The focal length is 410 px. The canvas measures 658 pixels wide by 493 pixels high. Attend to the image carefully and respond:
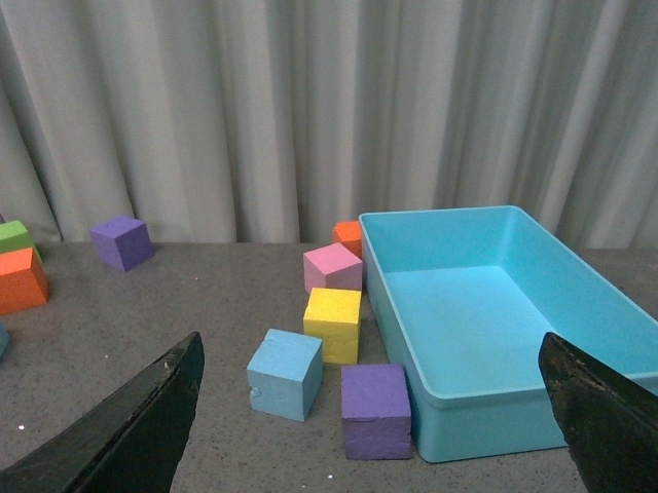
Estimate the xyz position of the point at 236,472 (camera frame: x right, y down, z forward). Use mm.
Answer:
(-82, 196, 358)

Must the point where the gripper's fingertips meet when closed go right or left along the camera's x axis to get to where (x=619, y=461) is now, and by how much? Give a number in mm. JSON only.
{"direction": "right", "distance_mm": 46}

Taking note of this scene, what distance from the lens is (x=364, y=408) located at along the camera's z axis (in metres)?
0.344

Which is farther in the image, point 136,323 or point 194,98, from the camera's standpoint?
point 194,98

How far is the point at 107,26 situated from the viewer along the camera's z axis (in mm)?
566

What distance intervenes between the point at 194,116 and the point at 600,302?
57.9cm

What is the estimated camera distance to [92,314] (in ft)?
1.802

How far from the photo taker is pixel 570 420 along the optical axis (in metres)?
0.087

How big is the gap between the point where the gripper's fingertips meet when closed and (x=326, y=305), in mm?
361

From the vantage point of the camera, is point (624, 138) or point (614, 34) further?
point (624, 138)

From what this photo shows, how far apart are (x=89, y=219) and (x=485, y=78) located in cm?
67.9

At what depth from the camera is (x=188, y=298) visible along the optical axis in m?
0.578

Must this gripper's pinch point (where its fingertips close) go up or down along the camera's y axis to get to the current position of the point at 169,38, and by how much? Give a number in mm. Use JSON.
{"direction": "up", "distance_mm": 310}

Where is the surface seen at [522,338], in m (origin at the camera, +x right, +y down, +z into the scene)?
(0.237, 0.107, 0.499)

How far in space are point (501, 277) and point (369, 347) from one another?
254 mm

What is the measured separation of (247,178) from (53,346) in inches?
14.43

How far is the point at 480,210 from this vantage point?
1.959ft

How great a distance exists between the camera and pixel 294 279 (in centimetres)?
61.7

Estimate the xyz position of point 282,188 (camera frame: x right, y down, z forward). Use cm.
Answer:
(-7.8, -10.4, 67.5)

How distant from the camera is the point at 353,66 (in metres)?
0.591

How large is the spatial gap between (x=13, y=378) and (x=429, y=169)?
618 millimetres

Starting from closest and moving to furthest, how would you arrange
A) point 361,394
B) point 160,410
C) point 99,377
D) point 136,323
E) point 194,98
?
point 160,410 < point 361,394 < point 99,377 < point 136,323 < point 194,98

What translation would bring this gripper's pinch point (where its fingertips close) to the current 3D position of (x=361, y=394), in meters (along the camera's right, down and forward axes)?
(0.020, 0.102, 0.255)

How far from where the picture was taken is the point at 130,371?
18.18 inches

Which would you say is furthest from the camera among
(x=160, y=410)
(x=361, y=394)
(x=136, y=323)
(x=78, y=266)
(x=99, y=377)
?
(x=78, y=266)

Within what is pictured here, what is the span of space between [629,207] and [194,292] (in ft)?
2.291

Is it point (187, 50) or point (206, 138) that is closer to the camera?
point (187, 50)
